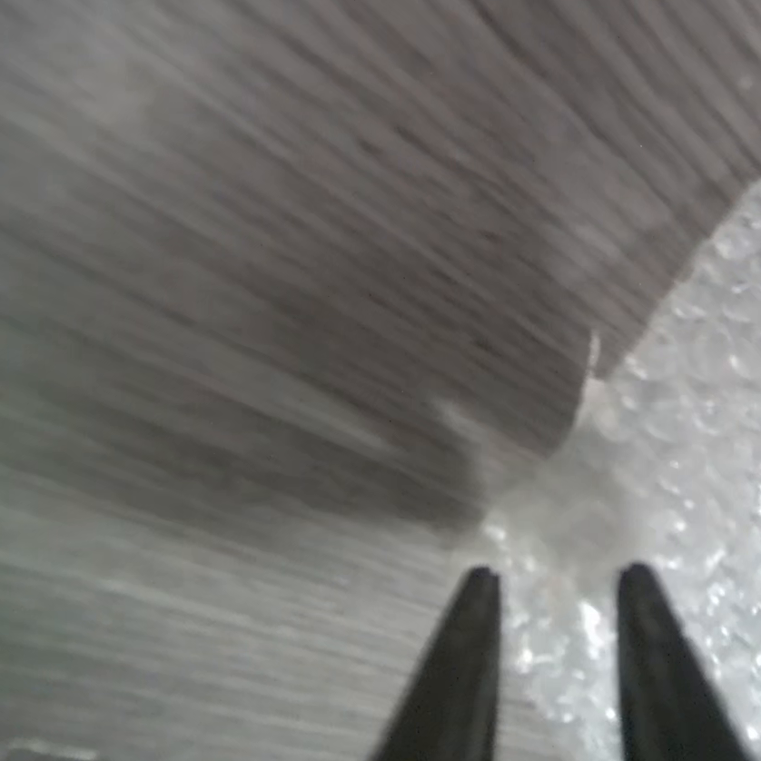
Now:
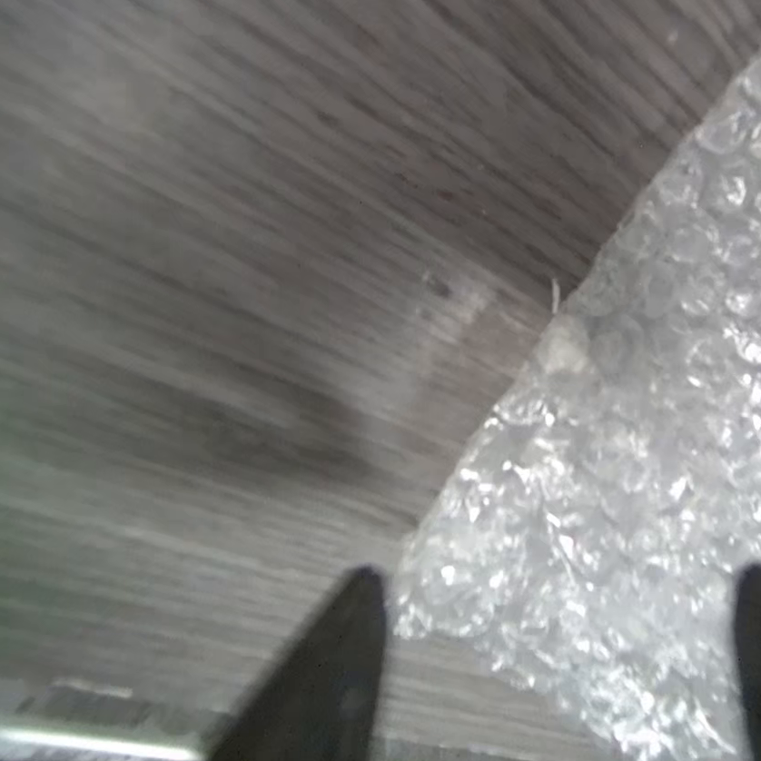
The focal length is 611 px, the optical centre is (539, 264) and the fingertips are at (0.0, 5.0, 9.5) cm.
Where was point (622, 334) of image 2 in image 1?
[675, 400]
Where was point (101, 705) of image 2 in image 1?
out of view
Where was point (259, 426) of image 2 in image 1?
[263, 475]
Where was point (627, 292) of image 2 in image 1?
[681, 354]
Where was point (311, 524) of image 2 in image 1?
[310, 579]
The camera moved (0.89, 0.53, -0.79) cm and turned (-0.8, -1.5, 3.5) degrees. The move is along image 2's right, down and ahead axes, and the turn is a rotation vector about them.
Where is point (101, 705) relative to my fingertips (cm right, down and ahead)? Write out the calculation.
Match in image 1: out of view, so can't triangulate
Depth: about 10.9 cm
Right of the camera: about -7.9 cm
Down from the camera: about 7.4 cm
Offset = (right, down, depth) - fingertips = (-7.9, 7.4, 10.9) - (0.0, 5.0, 9.5) = (-7.9, 2.4, 1.4) cm
Between the fingers? no
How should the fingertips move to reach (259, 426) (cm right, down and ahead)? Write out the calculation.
Match in image 1: (263, 475)
Lens distortion: small
With the camera's turn undone = (263, 475) rotated by (0.8, 1.5, -3.5) degrees = (296, 479)
Parallax in y = 479 - 426 = 53 px
Pixels from centre = 479 - 264 = 215 px
Depth = (focal length * move down - pixels from centre * move ahead) / parallax = (611 * 0.53 - 215 * (-0.79)) / 53 = (323.83 - (-169.85)) / 53 = 493.68 / 53 = 9.3 cm
Right of the camera: about -4.3 cm
Down from the camera: about 2.3 cm
Offset = (right, down, depth) - fingertips = (-4.3, 2.3, 9.3) - (0.0, 5.0, 9.5) = (-4.3, -2.7, -0.2) cm
Between the fingers? no
